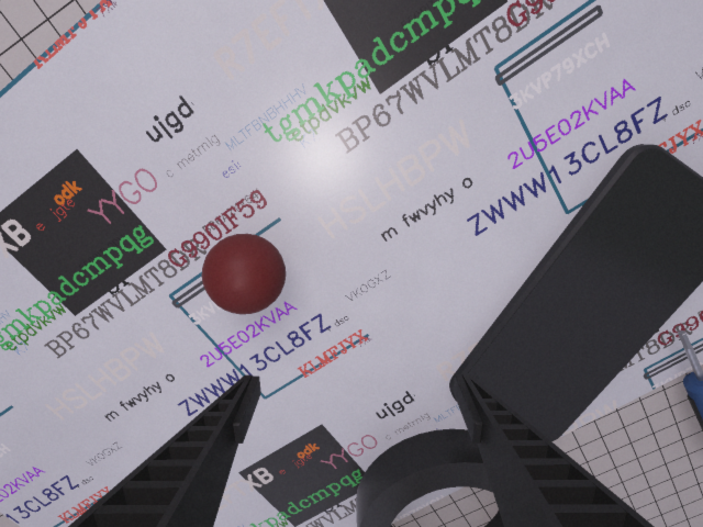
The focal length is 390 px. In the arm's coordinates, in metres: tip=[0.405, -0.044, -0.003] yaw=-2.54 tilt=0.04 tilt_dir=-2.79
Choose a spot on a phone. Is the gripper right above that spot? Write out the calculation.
Phone: pixel (597, 292)
Spot straight below the gripper: (350, 294)
Error right in the image ≈ 0.121 m
Error up in the image ≈ 0.001 m
Image right, in the arm's axes = (cos(yaw), sin(yaw)) = (cos(-2.54), sin(-2.54)) = (-0.824, -0.566)
Image up, in the arm's axes = (-sin(yaw), cos(yaw)) = (0.566, -0.824)
Move = error right * image right + error up * image up = 0.121 * (-0.824, -0.566) + 0.001 * (0.566, -0.824) = (-0.099, -0.069) m
Goal = tip + move = (0.405, -0.044) + (-0.099, -0.069) = (0.306, -0.113) m
Length of the move = sqrt((-0.099)^2 + (-0.069)^2) = 0.121 m
Lined up (within 0.02 m)? 0.121 >= 0.02, so no
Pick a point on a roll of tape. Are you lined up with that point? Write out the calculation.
Roll of tape: pixel (420, 474)
Spot straight below the gripper: (350, 294)
Error right in the image ≈ 0.035 m
Error up in the image ≈ -0.094 m
Image right, in the arm's axes = (cos(yaw), sin(yaw)) = (cos(-2.54), sin(-2.54)) = (-0.824, -0.566)
Image up, in the arm's axes = (-sin(yaw), cos(yaw)) = (0.566, -0.824)
Move = error right * image right + error up * image up = 0.035 * (-0.824, -0.566) + (-0.094) * (0.566, -0.824) = (-0.082, 0.058) m
Goal = tip + move = (0.405, -0.044) + (-0.082, 0.058) = (0.323, 0.014) m
Length of the move = sqrt((-0.082)^2 + 0.058^2) = 0.100 m
Lined up (within 0.02 m)? 0.100 >= 0.02, so no
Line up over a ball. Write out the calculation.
Ball: pixel (244, 273)
Spot straight below the gripper: (350, 294)
Error right in the image ≈ -0.042 m
Error up in the image ≈ 0.025 m
Image right, in the arm's axes = (cos(yaw), sin(yaw)) = (cos(-2.54), sin(-2.54)) = (-0.824, -0.566)
Image up, in the arm's axes = (-sin(yaw), cos(yaw)) = (0.566, -0.824)
Move = error right * image right + error up * image up = -0.042 * (-0.824, -0.566) + 0.025 * (0.566, -0.824) = (0.049, 0.003) m
Goal = tip + move = (0.405, -0.044) + (0.049, 0.003) = (0.454, -0.041) m
Length of the move = sqrt(0.049^2 + 0.003^2) = 0.049 m
Lined up already (within 0.02 m)? 0.049 >= 0.02, so no
